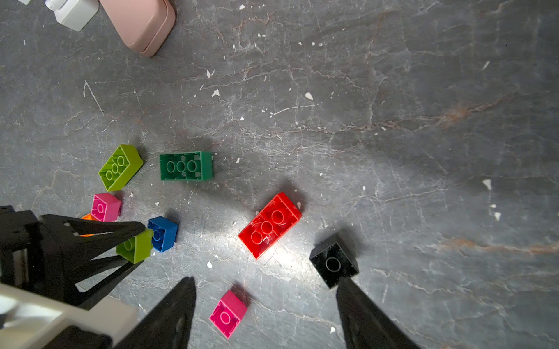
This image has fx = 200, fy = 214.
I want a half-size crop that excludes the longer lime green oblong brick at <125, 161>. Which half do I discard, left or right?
left

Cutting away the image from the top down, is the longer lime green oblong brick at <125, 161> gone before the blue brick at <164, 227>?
yes

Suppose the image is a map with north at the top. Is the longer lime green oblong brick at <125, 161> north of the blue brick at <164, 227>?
yes

